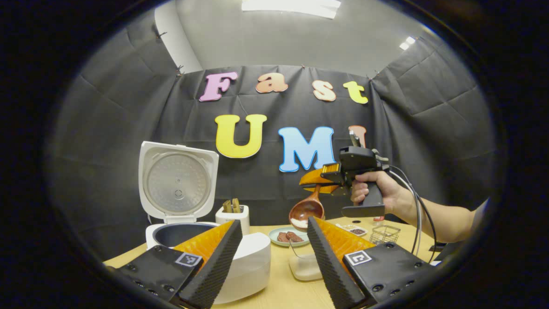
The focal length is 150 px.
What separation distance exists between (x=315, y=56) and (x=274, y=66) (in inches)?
52.82

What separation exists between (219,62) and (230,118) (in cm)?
198.8

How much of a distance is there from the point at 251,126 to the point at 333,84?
0.802 metres

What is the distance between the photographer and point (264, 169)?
87.9 cm

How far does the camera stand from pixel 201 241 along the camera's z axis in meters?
0.086

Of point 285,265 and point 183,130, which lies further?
point 183,130

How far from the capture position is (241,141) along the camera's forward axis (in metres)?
0.909

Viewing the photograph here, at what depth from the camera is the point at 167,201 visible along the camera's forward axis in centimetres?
32.8

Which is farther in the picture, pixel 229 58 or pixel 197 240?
pixel 229 58

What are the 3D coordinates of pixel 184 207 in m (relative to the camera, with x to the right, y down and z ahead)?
(-0.277, 0.186, 0.371)

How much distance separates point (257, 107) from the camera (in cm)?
97.3

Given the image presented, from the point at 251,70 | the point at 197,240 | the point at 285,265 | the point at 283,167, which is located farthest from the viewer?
the point at 251,70

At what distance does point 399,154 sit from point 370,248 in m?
1.154

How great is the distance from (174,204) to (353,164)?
1.571 feet

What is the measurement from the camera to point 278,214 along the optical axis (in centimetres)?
83.8

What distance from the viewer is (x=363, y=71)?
6.290 feet

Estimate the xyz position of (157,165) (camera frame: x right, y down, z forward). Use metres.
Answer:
(-0.308, 0.031, 0.302)

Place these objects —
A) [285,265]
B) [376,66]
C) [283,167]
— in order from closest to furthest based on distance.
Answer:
1. [285,265]
2. [283,167]
3. [376,66]

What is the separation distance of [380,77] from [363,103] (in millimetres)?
409

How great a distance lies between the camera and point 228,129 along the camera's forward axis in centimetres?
91.1

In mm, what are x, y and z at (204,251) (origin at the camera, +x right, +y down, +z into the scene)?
(-48, 77, 74)

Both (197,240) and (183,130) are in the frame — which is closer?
(197,240)

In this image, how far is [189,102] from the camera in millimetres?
955
